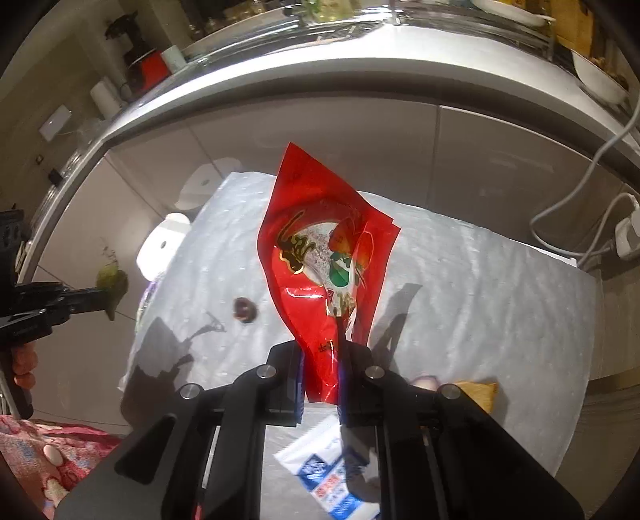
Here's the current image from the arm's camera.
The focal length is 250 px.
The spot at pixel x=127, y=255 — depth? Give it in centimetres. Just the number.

76.6

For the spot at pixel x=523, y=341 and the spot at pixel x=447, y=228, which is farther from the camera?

spot at pixel x=447, y=228

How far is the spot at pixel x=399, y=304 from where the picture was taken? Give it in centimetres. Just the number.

22.0

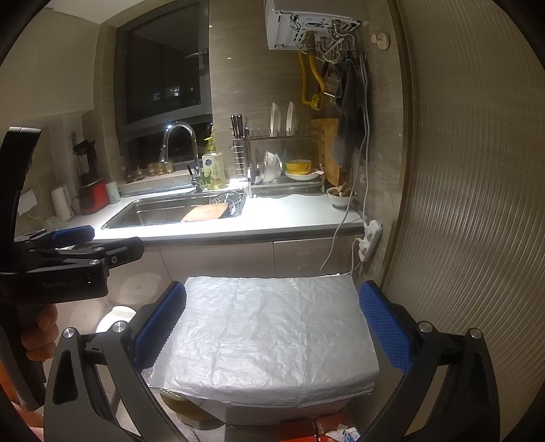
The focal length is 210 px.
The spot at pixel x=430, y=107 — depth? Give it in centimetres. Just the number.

26.8

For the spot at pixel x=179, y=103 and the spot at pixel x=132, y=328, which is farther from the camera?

spot at pixel x=179, y=103

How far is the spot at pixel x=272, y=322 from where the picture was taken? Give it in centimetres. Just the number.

53.2

